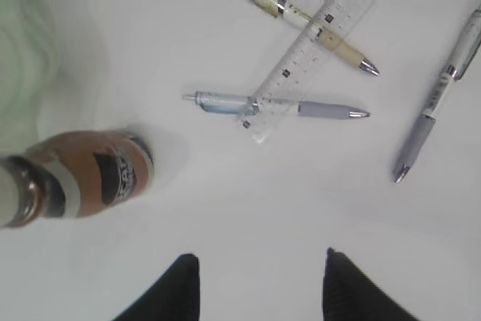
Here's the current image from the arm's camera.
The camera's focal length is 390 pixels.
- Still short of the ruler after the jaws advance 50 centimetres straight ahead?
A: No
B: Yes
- A
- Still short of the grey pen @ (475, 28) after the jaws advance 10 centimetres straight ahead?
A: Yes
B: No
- A
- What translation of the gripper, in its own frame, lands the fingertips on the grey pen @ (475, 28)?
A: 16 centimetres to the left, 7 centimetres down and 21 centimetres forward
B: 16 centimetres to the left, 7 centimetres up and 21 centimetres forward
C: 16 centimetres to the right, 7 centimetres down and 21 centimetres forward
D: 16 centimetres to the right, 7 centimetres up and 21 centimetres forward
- D
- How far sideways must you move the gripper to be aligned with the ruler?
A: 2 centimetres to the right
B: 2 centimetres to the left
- A
